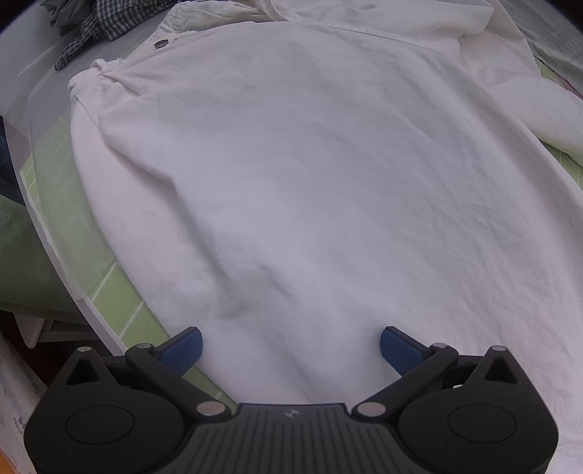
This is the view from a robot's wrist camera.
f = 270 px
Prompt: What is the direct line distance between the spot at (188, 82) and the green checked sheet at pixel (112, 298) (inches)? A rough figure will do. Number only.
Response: 7

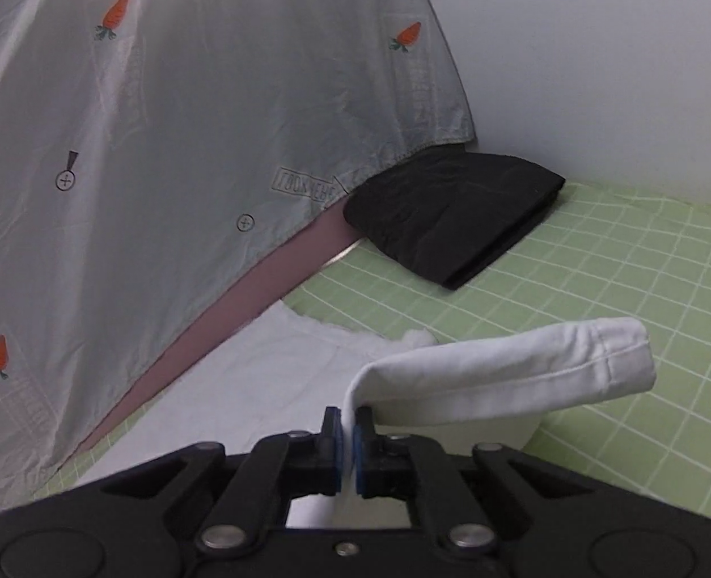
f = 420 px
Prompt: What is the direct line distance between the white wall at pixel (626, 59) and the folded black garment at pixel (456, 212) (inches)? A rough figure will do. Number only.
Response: 12

